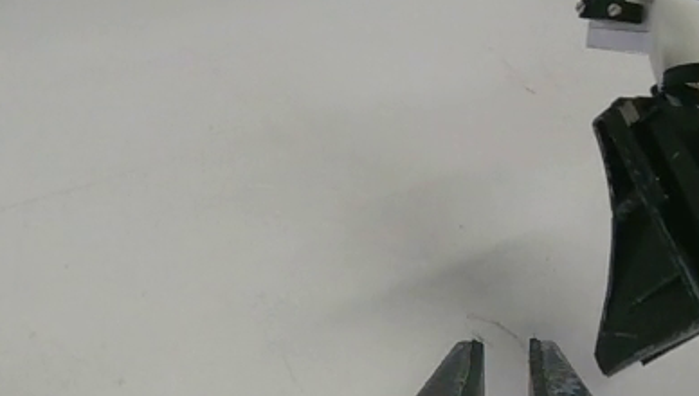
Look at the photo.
> From this vantage point, how far off is the spot at <372, 342>? Reply in plain English.
That's 42.4 cm.
> From this vantage point, how far off is the spot at <409, 189>? Reply in plain English.
That's 52.3 cm.
> From this vantage point, how far off is the spot at <263, 125>? Reply in plain English.
That's 55.9 cm.
